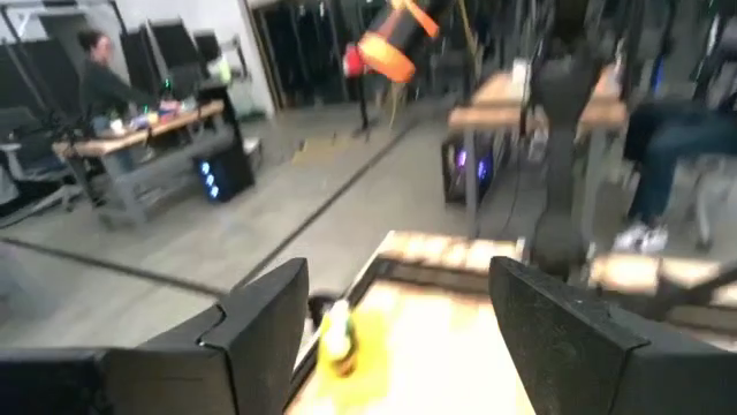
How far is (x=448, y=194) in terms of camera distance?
9.108ft

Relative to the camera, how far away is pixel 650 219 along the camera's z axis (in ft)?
7.122

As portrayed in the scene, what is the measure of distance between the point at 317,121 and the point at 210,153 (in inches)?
93.57

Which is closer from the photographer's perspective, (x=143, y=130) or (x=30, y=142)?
(x=143, y=130)

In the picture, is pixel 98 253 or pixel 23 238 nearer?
pixel 98 253

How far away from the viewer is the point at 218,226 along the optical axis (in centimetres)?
321.5

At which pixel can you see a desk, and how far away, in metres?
[152, 133], 3.148 metres

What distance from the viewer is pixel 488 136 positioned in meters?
2.485

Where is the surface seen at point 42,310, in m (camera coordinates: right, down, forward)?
(-2.230, 0.674, 2.500)

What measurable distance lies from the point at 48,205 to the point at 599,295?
17.960 feet

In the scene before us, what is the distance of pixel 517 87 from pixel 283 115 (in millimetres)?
4699

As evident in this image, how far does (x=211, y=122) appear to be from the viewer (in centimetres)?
382.3

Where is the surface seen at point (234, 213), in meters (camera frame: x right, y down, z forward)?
(-1.239, 0.024, 3.379)

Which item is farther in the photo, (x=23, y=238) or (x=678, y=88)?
(x=23, y=238)

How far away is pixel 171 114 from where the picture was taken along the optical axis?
3.415 m

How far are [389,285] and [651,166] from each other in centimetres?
195.8

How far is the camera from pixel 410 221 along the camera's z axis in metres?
2.727

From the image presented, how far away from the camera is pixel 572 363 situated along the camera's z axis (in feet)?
0.232
